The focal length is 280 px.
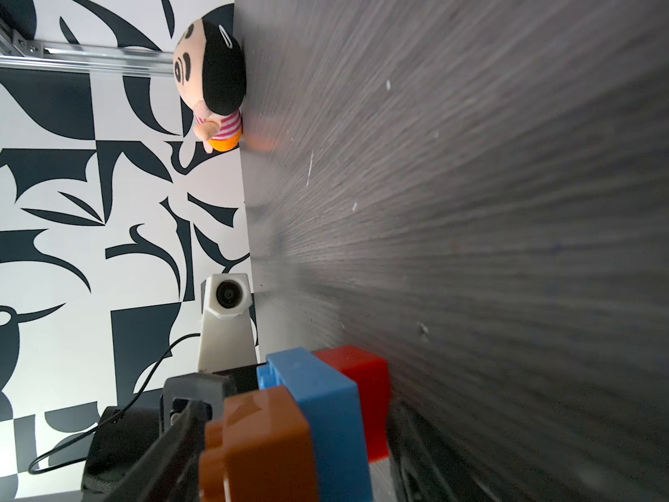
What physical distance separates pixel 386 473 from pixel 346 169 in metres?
0.115

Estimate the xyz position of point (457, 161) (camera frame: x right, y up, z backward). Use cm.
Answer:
(2.8, 1.9, -6.9)

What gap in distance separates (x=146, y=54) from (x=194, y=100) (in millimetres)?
327

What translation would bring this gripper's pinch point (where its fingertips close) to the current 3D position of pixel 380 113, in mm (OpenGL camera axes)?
(25, 93, 0)

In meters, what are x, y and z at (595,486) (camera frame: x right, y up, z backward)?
(0.041, -0.035, -0.050)

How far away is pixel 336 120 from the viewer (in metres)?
0.126

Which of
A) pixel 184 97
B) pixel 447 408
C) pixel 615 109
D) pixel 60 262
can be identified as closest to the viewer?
pixel 615 109

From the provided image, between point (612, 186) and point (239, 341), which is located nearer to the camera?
point (612, 186)

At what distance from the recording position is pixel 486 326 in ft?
0.215

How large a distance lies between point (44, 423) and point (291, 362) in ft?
2.332

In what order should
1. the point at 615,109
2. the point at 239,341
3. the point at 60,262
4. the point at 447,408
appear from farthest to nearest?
1. the point at 60,262
2. the point at 239,341
3. the point at 447,408
4. the point at 615,109

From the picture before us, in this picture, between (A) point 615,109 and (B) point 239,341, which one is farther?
(B) point 239,341

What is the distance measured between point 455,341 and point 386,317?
1.27 inches

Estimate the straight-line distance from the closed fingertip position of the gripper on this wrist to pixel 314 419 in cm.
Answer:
1.9

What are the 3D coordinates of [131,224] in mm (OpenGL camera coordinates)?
(-432, 52, -551)

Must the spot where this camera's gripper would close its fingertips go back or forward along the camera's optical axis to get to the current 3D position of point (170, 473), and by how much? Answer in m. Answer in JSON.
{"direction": "back", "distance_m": 0.032}

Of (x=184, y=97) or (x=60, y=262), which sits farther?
(x=60, y=262)

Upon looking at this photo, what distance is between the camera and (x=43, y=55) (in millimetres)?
487

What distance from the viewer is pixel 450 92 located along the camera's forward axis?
0.225ft

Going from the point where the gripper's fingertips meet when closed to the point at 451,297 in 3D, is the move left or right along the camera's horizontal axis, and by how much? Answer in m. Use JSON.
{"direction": "right", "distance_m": 0.039}

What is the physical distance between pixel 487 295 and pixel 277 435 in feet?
0.182

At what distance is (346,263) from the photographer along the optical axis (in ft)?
0.431

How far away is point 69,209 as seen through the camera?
1.679ft

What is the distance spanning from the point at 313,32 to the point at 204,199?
54.5 cm

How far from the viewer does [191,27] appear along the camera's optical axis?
36.0 cm

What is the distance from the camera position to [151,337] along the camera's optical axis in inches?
21.86

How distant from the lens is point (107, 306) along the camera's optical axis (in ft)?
1.733
